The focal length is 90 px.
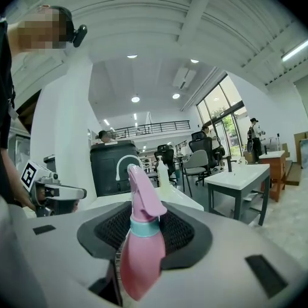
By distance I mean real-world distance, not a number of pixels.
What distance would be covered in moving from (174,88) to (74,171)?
6.51 meters

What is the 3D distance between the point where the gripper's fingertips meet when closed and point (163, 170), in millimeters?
603

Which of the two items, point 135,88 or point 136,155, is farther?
point 135,88

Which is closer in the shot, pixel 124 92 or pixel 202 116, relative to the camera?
pixel 124 92

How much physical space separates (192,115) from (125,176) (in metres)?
7.30

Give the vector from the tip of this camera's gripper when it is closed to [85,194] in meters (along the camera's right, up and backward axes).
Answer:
(-0.150, -0.041, -0.069)

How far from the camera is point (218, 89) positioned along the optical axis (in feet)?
13.28

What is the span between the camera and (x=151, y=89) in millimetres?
4966

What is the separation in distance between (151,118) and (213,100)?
4313 mm

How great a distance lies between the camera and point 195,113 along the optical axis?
6354 mm

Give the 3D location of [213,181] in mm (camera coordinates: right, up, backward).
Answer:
(559, -249, -752)

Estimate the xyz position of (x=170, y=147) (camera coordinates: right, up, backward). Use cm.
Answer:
(44.7, 18.6, -244.1)

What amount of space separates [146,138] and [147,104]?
95.89 inches

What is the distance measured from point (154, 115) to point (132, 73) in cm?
324.5

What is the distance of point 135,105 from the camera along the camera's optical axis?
5705 millimetres

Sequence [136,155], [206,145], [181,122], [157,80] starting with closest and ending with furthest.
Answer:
[136,155] → [206,145] → [157,80] → [181,122]

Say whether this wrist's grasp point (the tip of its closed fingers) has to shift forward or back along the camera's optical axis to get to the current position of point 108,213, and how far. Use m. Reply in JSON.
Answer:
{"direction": "back", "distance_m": 0.041}

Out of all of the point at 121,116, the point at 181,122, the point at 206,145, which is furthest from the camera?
the point at 181,122

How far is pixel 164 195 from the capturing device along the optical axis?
0.69 metres

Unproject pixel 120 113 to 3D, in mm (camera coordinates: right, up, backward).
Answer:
(-2239, 2748, -5667)

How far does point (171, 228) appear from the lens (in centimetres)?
7.0

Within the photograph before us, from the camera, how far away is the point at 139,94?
16.962 ft

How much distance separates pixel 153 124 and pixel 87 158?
6083 millimetres

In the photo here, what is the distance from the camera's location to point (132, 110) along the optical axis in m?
5.84

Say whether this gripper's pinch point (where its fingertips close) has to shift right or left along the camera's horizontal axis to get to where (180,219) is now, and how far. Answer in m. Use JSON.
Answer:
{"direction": "right", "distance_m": 0.038}

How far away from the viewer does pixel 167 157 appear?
235.5 cm

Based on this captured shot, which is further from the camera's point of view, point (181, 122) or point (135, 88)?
point (181, 122)
